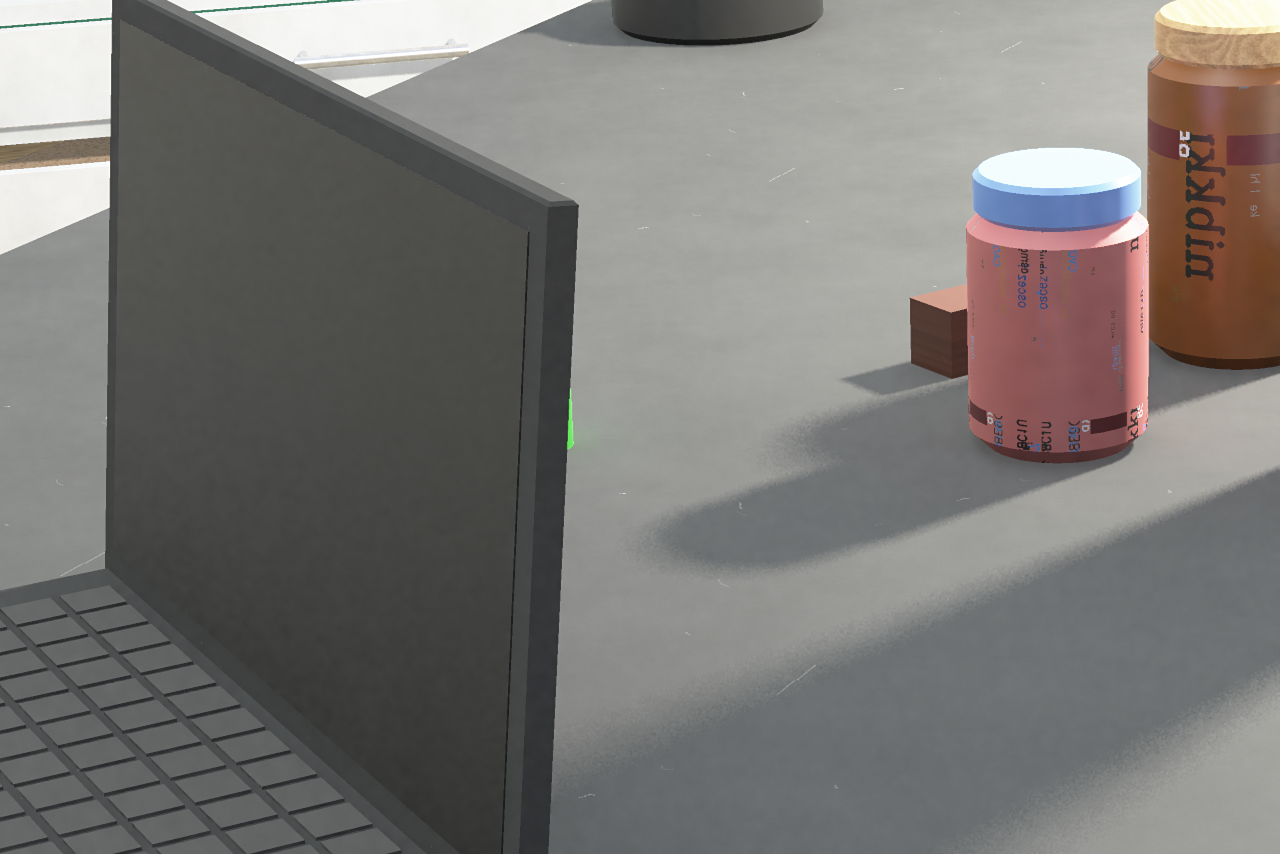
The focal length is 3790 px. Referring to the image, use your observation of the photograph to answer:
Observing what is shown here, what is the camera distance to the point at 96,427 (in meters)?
1.354

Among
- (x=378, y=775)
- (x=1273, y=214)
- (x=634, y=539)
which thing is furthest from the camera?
(x=1273, y=214)

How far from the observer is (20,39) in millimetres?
3093

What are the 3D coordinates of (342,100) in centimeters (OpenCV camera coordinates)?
(-7.7, -8.5, 98.4)

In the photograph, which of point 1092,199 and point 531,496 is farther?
point 1092,199

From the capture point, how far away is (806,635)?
1137 mm

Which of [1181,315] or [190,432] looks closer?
[190,432]

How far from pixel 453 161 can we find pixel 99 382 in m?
0.508

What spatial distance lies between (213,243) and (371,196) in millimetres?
117

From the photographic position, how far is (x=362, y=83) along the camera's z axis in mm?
3156

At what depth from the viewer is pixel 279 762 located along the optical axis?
1.031m

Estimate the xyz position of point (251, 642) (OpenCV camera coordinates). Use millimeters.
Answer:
(-110, 61, 1073)

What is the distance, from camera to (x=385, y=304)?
967 mm

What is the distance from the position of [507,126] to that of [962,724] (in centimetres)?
73.1

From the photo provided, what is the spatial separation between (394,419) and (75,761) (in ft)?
0.487

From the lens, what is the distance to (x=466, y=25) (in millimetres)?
3156

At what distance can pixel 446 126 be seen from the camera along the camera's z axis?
5.750 ft
